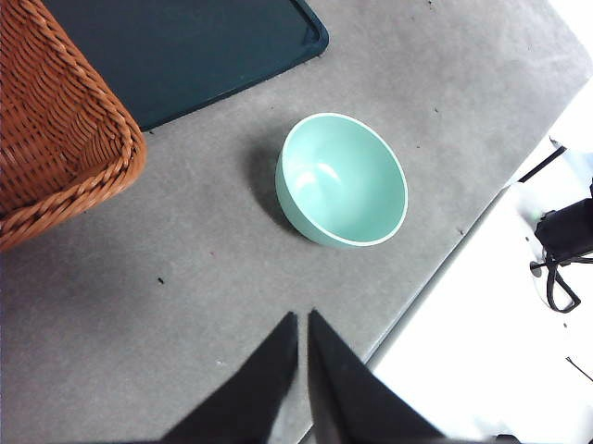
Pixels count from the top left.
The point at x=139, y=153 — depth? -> Approximately 26.4 centimeters
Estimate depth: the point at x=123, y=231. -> Approximately 30.3 centimeters
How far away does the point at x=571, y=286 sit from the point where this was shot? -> Approximately 51.6 centimeters
